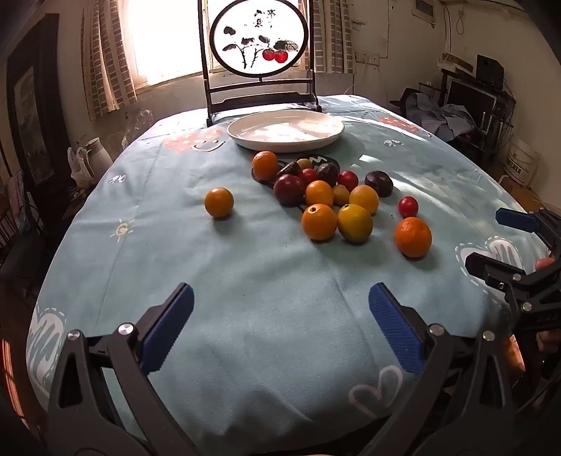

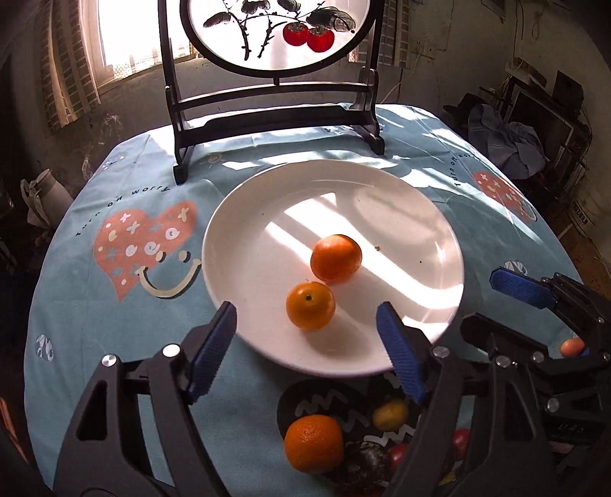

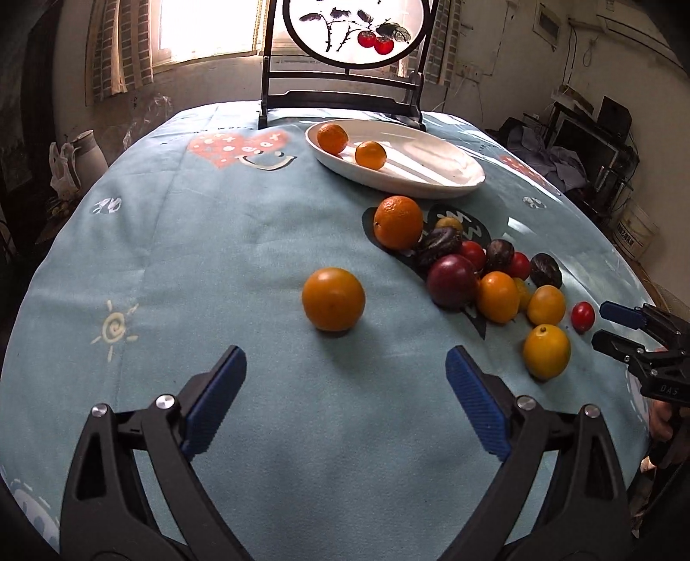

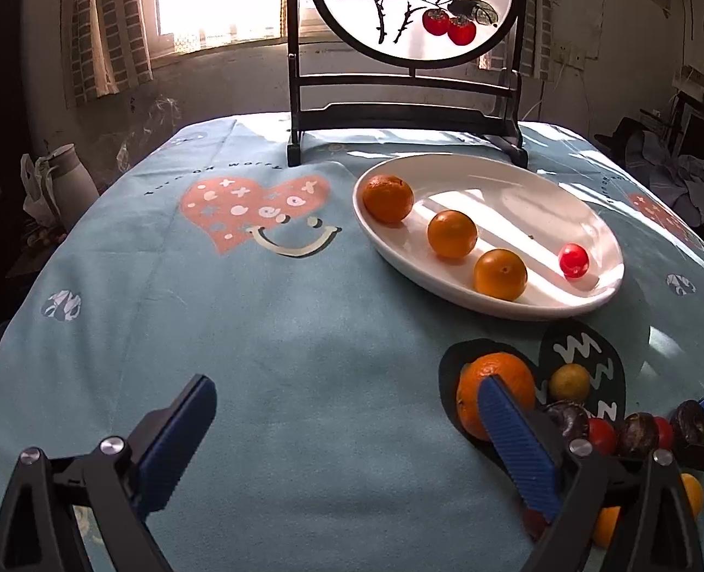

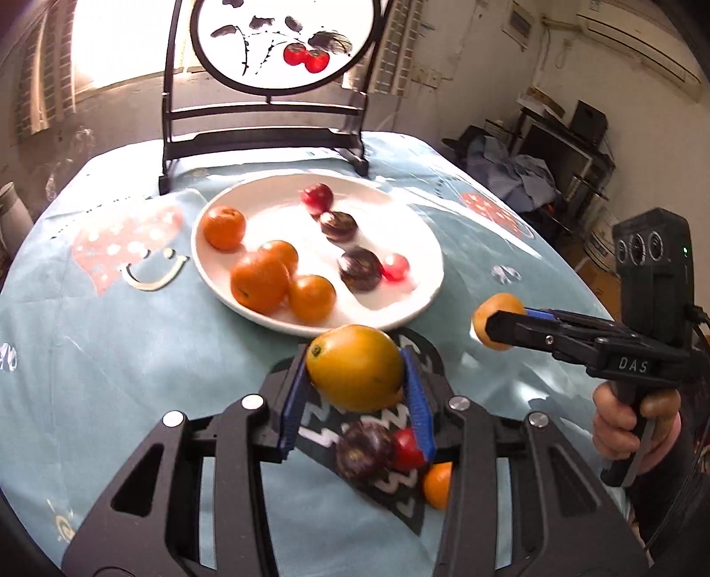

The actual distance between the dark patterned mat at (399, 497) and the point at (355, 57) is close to 21.5 inches.
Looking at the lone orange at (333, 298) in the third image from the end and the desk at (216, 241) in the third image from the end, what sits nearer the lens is the lone orange.
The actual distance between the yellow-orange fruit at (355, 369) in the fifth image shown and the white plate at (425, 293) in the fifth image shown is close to 6.1 inches.
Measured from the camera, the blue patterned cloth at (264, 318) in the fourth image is 8.4 inches away.
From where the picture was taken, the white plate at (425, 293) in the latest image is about 9.3 inches away.
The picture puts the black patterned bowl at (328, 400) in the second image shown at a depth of 5.9 inches.
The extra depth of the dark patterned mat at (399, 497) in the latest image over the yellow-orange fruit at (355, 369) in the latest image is 1.7 inches.
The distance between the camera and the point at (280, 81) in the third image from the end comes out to 34.6 inches.
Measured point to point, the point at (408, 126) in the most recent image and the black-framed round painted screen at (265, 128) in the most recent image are 37.4 inches apart.
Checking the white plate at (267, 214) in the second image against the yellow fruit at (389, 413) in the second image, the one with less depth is the yellow fruit.
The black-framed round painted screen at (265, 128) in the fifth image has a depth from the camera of 15.7 inches.
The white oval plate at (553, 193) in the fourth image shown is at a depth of 12.8 inches.
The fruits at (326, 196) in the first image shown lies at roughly 10.0 inches from the camera.
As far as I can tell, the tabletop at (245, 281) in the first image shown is 7.6 inches from the camera.
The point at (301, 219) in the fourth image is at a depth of 12.0 inches.
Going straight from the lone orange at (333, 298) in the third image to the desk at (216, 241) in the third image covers 4.7 inches.
